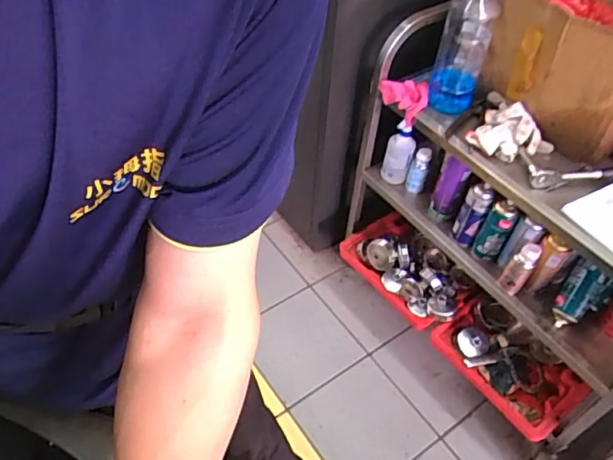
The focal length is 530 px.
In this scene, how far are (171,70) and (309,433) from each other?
1.356 metres

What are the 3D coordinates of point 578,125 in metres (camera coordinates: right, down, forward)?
(0.568, -0.219, 1.112)

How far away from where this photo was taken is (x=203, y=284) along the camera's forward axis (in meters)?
0.335

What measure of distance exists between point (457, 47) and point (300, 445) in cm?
107.7

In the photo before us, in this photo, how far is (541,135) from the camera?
118.0cm

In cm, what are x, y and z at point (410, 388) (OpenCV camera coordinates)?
(30.8, 46.7, 157.2)

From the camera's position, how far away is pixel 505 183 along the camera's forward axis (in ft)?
3.679

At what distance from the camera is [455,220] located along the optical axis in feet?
4.405

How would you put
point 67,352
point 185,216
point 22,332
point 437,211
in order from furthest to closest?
1. point 437,211
2. point 67,352
3. point 22,332
4. point 185,216

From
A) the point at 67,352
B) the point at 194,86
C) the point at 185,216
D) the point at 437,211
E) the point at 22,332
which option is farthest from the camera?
the point at 437,211

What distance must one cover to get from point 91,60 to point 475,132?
3.455 ft

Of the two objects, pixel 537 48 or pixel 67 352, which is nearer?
pixel 67 352

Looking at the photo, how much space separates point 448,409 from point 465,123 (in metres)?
0.822

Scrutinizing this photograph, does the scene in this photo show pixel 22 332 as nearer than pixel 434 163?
Yes

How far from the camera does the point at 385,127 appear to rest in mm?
1396

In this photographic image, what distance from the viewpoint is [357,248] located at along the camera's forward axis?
1.616 m

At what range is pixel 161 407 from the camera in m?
0.369

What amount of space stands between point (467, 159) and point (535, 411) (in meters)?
0.670

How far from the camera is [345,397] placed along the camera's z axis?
154.3 cm

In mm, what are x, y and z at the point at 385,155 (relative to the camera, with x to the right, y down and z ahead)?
(214, -204, 1447)

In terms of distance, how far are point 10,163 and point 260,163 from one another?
128 mm

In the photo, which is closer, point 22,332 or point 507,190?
point 22,332

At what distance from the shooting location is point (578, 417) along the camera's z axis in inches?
49.49
